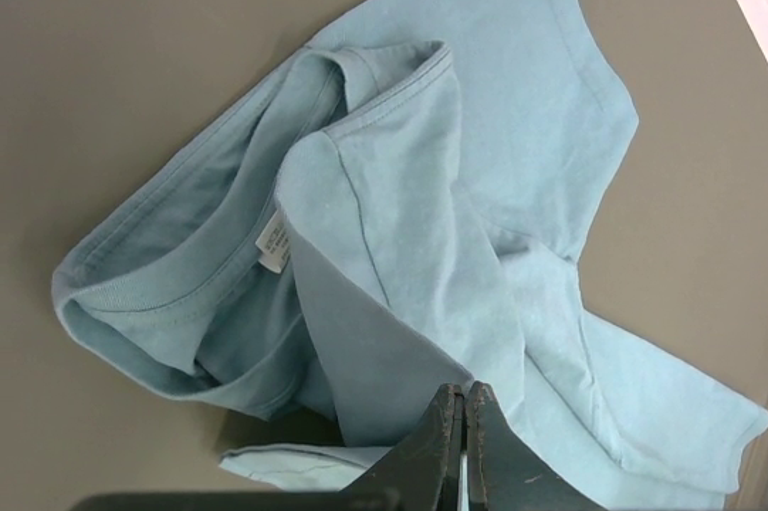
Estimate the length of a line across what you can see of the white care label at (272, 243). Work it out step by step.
Actual size ≈ 2.6 cm
Opposite edges: (272, 215), (272, 271)
Size in the image = 271 - 215 = 56 px
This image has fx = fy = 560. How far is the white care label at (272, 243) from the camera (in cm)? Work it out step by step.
Depth = focal length * actual size / size in the image = 560 * 2.6 / 56 = 26.0 cm
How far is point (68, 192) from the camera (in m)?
0.229
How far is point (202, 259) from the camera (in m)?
0.234
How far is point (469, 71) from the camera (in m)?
0.340
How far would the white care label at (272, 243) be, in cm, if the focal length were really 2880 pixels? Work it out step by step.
Depth = focal length * actual size / size in the image = 2880 * 2.6 / 56 = 133.7 cm
